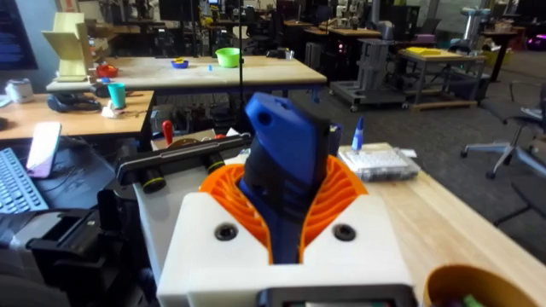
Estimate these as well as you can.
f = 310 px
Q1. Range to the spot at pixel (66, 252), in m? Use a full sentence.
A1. Looking through the camera, the spot at pixel (66, 252) is about 0.311 m away.

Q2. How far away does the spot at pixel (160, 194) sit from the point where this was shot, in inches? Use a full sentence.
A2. The camera is separated from the spot at pixel (160, 194) by 9.3 in.

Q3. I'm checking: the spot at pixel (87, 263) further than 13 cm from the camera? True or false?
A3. True

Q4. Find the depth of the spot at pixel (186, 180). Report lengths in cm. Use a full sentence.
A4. From where the picture was taken, the spot at pixel (186, 180) is about 25.4 cm away.

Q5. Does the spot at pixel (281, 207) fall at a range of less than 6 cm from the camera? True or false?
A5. False

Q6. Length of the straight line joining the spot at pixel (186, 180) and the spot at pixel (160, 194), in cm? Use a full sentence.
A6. distance from the spot at pixel (186, 180) to the spot at pixel (160, 194) is roughly 2.4 cm

